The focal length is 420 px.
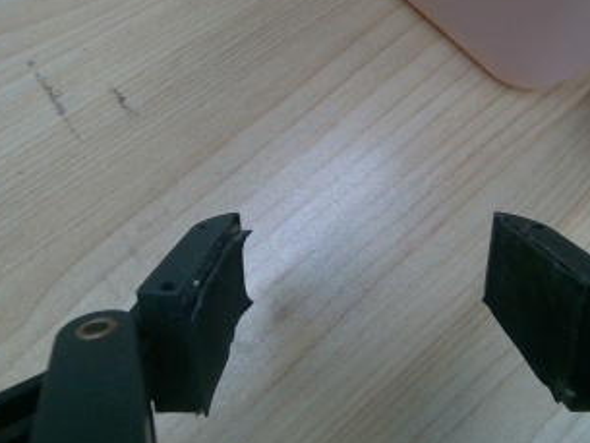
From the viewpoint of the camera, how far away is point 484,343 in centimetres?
13.2

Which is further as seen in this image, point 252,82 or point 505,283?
point 252,82

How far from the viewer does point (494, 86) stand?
0.154 metres

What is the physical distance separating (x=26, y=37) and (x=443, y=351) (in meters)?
0.200

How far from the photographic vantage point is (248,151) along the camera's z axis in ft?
0.511

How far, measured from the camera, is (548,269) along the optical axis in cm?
7.5

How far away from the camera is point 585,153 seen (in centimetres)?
14.5

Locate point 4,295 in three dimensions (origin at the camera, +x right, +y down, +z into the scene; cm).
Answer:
(-9.9, 2.5, 15.0)

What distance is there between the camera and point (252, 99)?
0.528 feet

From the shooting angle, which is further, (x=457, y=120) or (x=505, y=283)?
(x=457, y=120)

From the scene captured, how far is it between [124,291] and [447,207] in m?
0.115

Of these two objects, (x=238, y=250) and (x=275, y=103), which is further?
(x=275, y=103)

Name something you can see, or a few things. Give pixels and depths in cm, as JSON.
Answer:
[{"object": "pink box", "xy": [531, 35], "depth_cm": 13.0}]

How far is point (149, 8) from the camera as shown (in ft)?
0.574

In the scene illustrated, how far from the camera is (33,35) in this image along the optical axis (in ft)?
0.578

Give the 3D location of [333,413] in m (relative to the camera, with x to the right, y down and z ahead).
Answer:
(0.012, 0.060, 0.131)

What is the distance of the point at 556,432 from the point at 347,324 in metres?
0.072

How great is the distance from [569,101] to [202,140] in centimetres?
13.9
